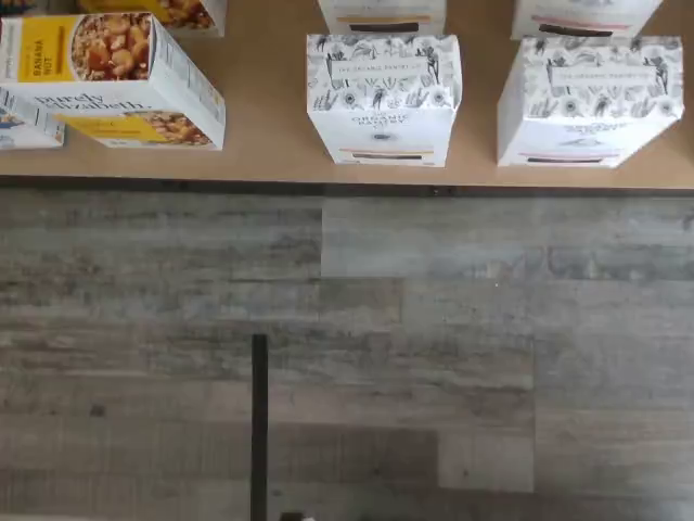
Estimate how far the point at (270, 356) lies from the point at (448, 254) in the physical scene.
0.241 m
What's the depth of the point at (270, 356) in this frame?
0.772 m
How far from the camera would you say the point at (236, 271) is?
0.785 m
